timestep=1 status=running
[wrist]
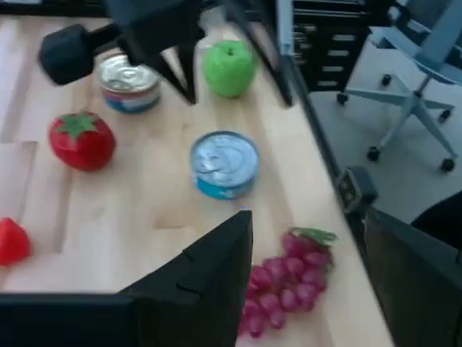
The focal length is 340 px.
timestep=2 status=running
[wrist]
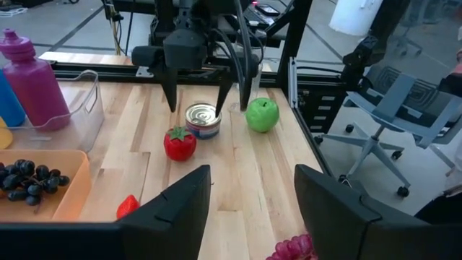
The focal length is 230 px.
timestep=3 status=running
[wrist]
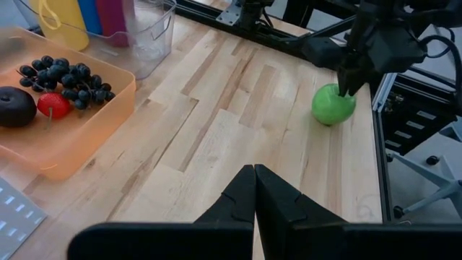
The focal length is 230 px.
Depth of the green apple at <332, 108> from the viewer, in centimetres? 43.5
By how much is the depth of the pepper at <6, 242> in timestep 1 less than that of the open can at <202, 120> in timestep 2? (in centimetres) 21.4
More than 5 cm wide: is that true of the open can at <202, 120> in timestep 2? yep
